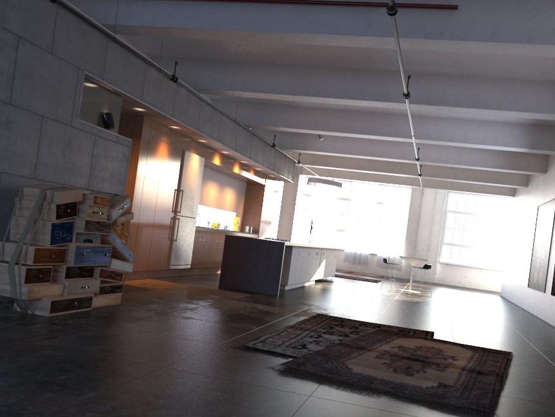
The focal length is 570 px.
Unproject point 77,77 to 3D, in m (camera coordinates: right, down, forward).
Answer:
(-2.37, -1.54, 6.96)

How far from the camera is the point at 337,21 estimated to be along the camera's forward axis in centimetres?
675

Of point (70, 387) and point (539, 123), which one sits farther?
point (539, 123)

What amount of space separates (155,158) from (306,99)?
2.81 metres

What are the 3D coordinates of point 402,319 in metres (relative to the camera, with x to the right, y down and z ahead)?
(1.98, 1.76, 8.91)

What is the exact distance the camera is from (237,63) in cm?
1017

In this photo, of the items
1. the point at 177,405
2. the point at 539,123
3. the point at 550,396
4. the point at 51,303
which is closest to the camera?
the point at 177,405

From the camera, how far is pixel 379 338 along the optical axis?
6568mm

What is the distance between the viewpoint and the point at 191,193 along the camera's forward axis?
11394mm

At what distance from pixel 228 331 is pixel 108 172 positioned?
3.09 metres

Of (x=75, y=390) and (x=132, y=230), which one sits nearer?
(x=75, y=390)

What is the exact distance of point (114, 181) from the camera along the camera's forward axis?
7952 millimetres

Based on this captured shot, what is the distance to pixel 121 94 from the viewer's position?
8051 millimetres

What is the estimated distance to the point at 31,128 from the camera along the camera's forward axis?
631 centimetres

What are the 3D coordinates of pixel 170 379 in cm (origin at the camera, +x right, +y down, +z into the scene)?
(-73, 116, 387)

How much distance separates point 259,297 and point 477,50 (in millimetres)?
5185

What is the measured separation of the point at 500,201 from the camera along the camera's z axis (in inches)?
886

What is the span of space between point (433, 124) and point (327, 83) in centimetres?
337

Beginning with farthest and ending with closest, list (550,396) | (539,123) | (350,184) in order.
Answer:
(350,184) > (539,123) > (550,396)

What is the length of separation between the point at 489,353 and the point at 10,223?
17.5 ft

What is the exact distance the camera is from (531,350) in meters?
7.34

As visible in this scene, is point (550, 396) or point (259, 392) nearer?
point (259, 392)

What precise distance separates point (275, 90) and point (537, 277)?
7924 millimetres
